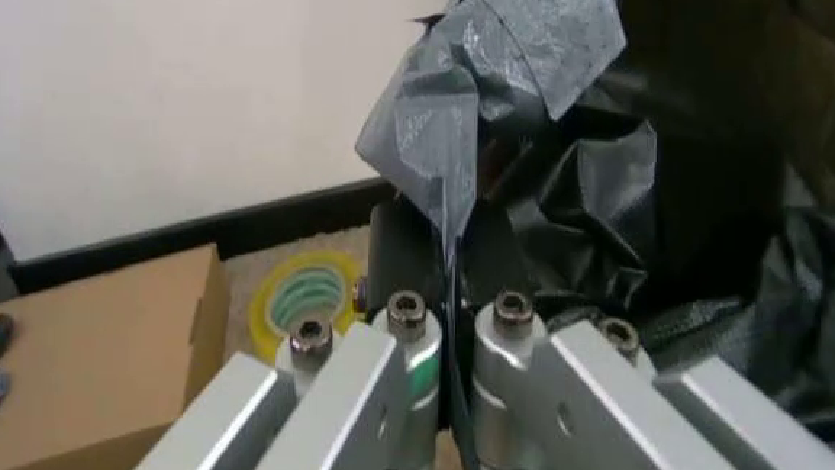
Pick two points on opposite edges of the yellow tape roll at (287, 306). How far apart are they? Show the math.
Physical size ~ 11.7 cm
Edges: (250, 324), (357, 276)
Size in the image = sqrt((357 - 250)**2 + (324 - 276)**2) = 117 px
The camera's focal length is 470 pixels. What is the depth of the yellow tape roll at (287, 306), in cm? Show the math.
Depth = focal length * physical size / size in the image = 470 * 11.7 / 117 = 47.0 cm
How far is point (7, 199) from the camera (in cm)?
56.2
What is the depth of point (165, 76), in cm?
52.5
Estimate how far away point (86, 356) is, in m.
0.447
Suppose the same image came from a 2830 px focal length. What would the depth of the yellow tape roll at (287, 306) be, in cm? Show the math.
Depth = focal length * physical size / size in the image = 2830 * 11.7 / 117 = 283.0 cm
